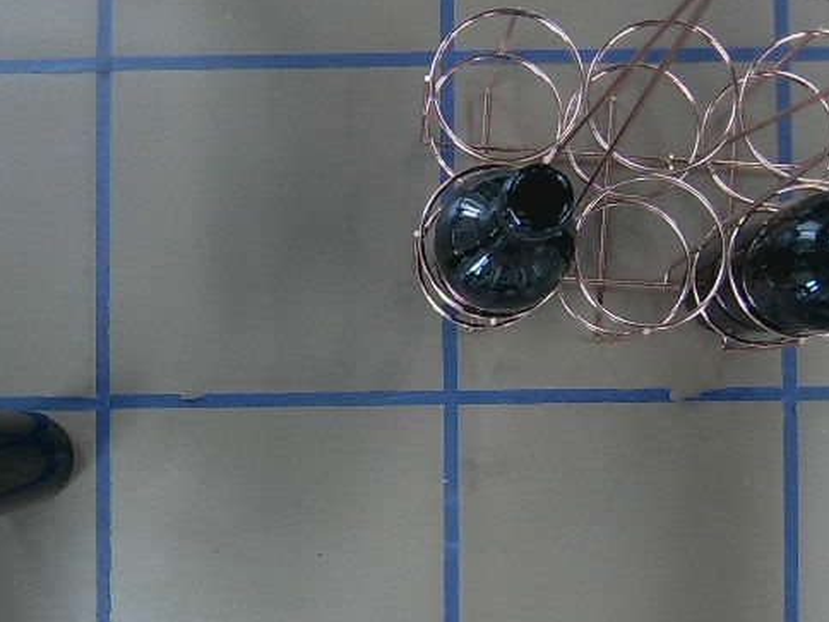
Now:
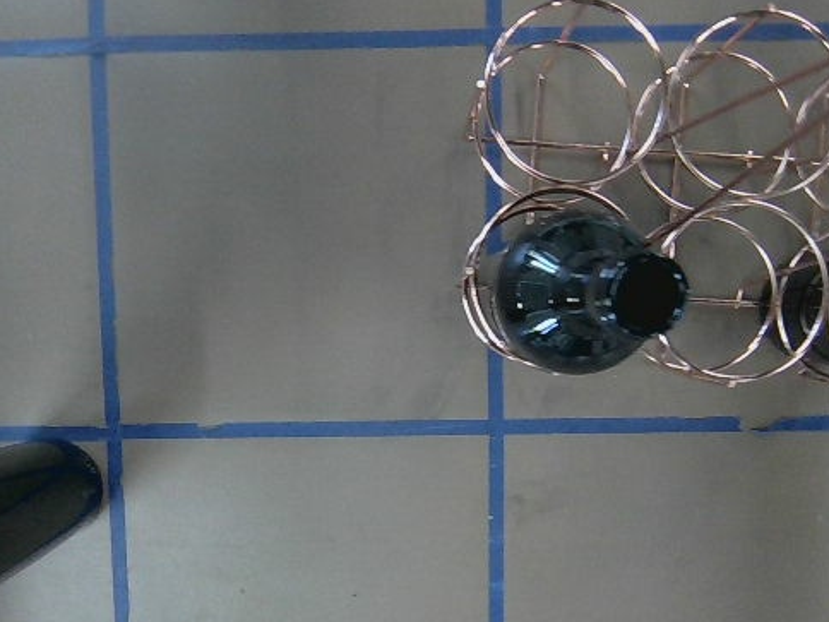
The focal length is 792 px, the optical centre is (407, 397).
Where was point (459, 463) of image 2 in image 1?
[417, 430]
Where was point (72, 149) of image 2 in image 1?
[76, 151]
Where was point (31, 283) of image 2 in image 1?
[34, 267]
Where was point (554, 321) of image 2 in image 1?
[484, 259]
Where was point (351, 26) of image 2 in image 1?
[323, 48]
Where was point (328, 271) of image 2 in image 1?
[300, 257]
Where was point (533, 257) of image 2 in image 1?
[463, 208]
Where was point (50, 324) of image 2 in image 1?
[49, 304]
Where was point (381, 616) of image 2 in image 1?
[345, 574]
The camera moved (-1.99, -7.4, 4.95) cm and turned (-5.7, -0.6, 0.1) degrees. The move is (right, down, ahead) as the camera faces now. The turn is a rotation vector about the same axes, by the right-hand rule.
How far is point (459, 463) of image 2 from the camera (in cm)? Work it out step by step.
In image 1: (417, 430)
Lens distortion: small
Without the rotation = (417, 430) rotated by (5.7, 0.6, -0.1) degrees = (425, 351)
Disparity in y = 351 − 463 = -112 px
Pixels from centre = 351 − 397 = -46 px
Depth = (focal length × move down − pixels from centre × move ahead) / disparity = (792 × (-7.4) − (-46) × 4.95) / (-112) = (-5860.8 − (-227.7)) / (-112) = -5633.1 / (-112) = 50.3 cm
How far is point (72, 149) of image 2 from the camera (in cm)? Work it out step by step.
In image 1: (76, 151)
Lens distortion: small
Without the rotation = (76, 151) rotated by (5.7, 0.6, -0.1) degrees = (73, 63)
Disparity in y = 63 − 149 = -86 px
Pixels from centre = 63 − 397 = -334 px
Depth = (focal length × move down − pixels from centre × move ahead) / disparity = (792 × (-7.4) − (-334) × 4.95) / (-86) = (-5860.8 − (-1653.3)) / (-86) = -4207.5 / (-86) = 48.9 cm
